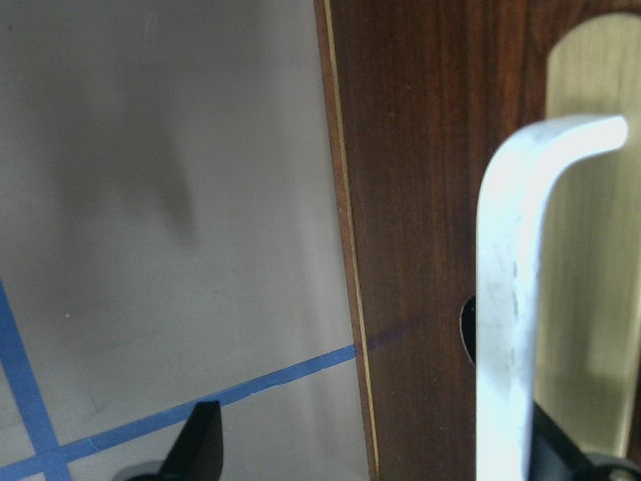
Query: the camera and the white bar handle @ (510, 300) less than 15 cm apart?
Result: yes
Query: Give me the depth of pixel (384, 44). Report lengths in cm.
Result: 18.2 cm
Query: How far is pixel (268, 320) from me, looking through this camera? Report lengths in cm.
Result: 25.5 cm
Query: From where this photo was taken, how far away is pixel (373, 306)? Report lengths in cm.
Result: 25.0 cm
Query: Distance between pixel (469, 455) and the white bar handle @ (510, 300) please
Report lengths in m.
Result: 0.133 m
